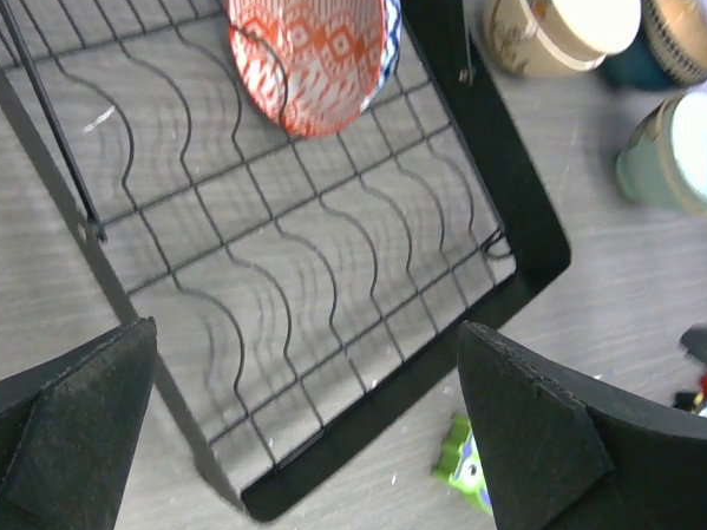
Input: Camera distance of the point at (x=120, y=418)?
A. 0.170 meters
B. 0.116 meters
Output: B. 0.116 meters
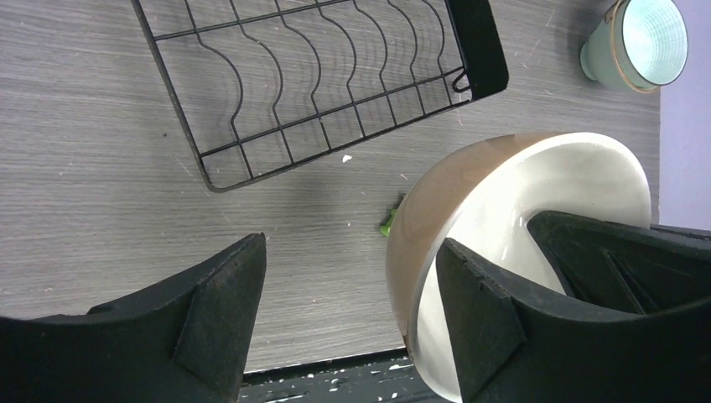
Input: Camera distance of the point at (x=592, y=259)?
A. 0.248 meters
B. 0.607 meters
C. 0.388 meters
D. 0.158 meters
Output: D. 0.158 meters
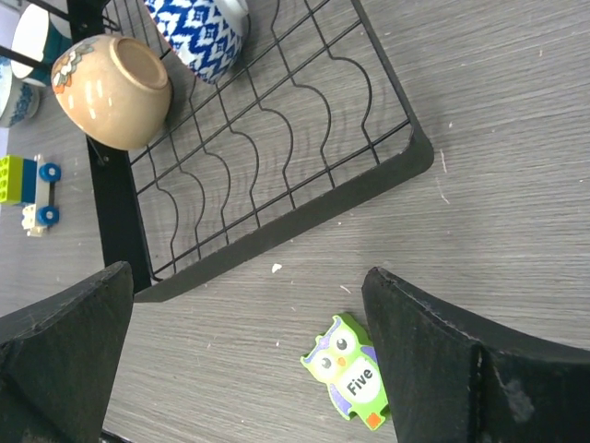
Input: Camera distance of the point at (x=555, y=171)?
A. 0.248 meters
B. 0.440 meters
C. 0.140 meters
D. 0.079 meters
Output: A. 0.248 meters
